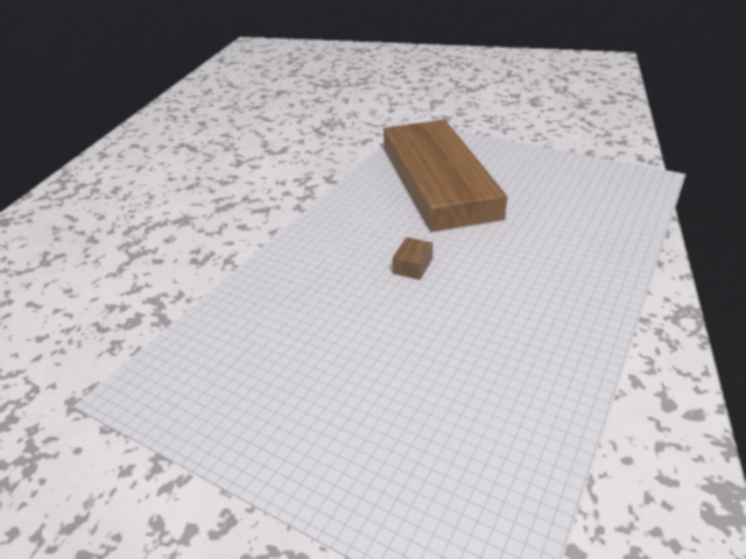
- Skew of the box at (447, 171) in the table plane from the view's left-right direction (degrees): 77
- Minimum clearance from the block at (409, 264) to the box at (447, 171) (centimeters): 3.3
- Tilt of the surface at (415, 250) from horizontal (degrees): 0
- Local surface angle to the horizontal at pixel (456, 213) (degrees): 90
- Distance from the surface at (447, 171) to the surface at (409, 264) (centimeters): 12.4
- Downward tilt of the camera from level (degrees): 39
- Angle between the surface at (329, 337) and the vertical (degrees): 90
